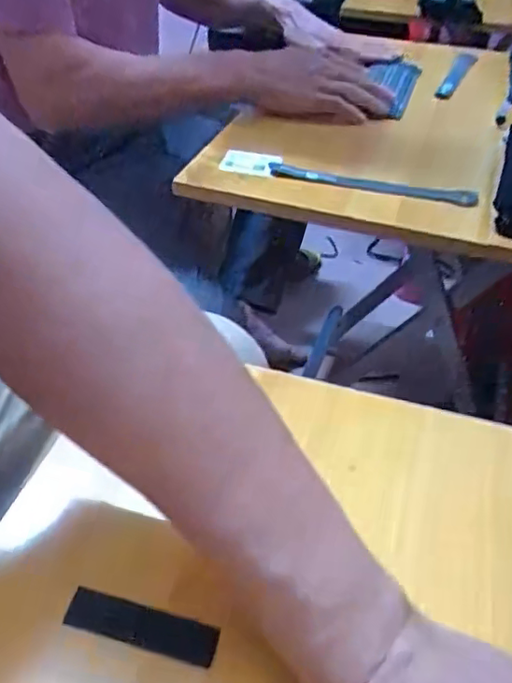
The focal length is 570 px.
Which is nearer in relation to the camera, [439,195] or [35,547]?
[35,547]

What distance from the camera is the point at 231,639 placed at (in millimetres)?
239

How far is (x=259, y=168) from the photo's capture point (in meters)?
0.64

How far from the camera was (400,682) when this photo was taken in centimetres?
19.2

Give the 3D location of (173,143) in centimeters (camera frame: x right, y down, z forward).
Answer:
(-12.6, -28.6, 87.2)

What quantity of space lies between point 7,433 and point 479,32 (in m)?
1.16

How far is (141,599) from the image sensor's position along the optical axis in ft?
0.82

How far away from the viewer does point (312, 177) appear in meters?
0.61

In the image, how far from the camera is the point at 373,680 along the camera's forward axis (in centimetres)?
19.2

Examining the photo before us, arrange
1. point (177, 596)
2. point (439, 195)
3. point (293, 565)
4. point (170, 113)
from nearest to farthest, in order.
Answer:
point (293, 565) → point (177, 596) → point (439, 195) → point (170, 113)

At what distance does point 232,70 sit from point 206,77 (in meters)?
0.03

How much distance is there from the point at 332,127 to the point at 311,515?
619 millimetres

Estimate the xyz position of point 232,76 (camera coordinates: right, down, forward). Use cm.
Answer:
(-3.3, -31.3, 72.9)

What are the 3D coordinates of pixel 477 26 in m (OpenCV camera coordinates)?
(0.394, -0.560, 1.159)

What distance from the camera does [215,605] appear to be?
249 mm

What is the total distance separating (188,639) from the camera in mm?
238

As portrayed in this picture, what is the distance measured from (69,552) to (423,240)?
0.42m

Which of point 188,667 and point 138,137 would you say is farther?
point 138,137

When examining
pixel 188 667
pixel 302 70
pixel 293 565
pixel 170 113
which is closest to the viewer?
pixel 293 565

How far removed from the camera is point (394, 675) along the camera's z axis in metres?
0.19

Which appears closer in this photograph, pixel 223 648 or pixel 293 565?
pixel 293 565

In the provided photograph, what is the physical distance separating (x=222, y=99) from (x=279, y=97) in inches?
2.93

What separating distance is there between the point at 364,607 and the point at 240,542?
0.06 metres
